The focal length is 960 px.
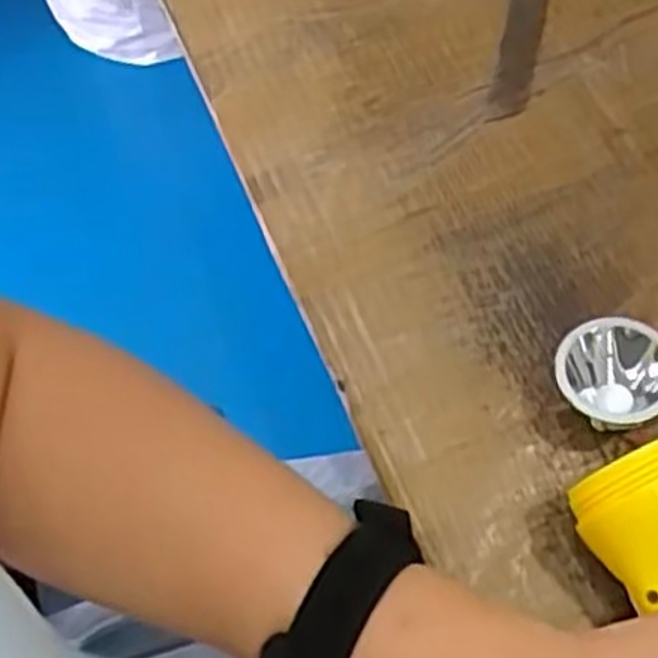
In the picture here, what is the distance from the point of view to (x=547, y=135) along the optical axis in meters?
0.426

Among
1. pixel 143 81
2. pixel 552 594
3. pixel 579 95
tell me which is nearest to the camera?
pixel 552 594

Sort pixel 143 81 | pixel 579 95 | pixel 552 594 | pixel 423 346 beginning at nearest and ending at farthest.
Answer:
pixel 552 594 < pixel 423 346 < pixel 579 95 < pixel 143 81

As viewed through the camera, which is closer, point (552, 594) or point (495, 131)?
point (552, 594)

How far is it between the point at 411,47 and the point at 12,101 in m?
1.088

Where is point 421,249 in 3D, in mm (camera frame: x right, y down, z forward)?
(40, -35, 410)

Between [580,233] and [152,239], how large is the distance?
1.100 meters

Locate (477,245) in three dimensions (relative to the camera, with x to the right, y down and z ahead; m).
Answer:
(0.064, -0.037, 0.409)

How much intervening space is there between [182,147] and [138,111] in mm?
81

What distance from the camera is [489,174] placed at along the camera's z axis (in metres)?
0.421

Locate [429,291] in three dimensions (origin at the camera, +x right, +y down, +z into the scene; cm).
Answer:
(4.3, -1.7, 40.2)

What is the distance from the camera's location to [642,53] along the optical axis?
44.1cm

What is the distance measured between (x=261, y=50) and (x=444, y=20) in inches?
3.61

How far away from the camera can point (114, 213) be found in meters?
1.437

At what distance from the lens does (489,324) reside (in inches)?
15.55

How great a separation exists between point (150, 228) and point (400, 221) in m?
1.065

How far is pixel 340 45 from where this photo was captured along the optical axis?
1.482 feet

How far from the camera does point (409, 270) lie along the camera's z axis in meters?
0.408

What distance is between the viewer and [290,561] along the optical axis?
0.326 metres

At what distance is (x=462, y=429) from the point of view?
37.8 cm

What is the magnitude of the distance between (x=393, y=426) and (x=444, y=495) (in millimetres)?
32

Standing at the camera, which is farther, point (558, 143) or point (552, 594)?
point (558, 143)
